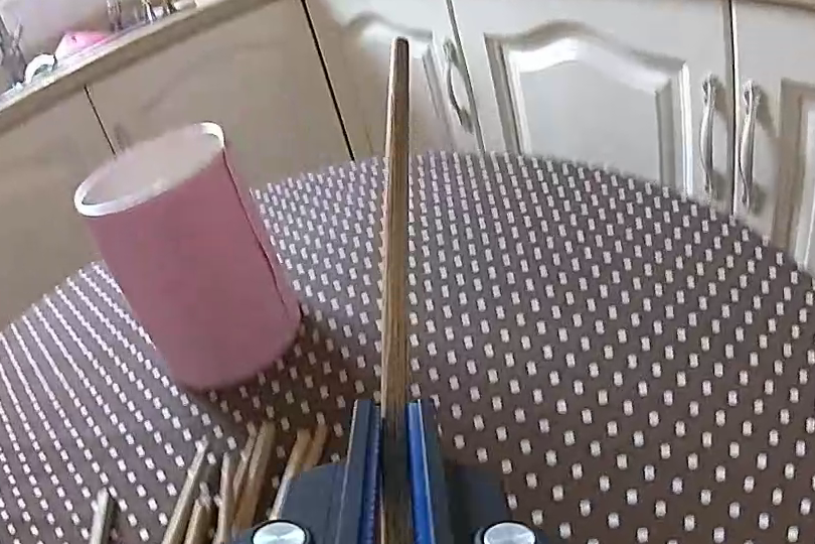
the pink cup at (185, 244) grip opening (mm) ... 77
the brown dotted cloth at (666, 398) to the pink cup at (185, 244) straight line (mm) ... 217
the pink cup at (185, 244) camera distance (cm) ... 26.7
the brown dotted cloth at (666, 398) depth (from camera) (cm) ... 23.4
